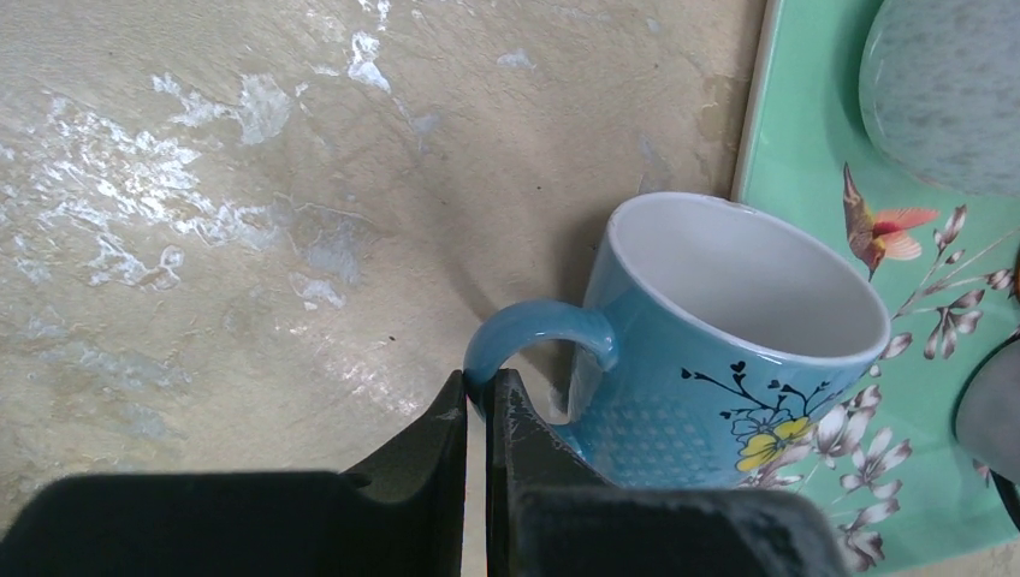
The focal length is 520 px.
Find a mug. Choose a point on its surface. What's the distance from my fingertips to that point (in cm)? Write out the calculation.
Where the fingertips would meet: at (490, 381), depth: about 14.8 cm
Mug: at (699, 348), depth: about 12.7 cm
Forward = object depth - fingertip depth = 12.7 - 14.8 = -2.1 cm
Right of the fingertips: about 5.2 cm
Down from the fingertips: about -1.2 cm
Total distance = sqrt(forward^2 + right^2 + down^2) = sqrt((-2.1)^2 + 5.2^2 + (-1.2)^2) = 5.7 cm
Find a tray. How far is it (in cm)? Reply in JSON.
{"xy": [919, 513], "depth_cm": 32.9}
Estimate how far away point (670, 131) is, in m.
0.196
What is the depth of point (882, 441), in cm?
29.2
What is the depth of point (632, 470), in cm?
16.0
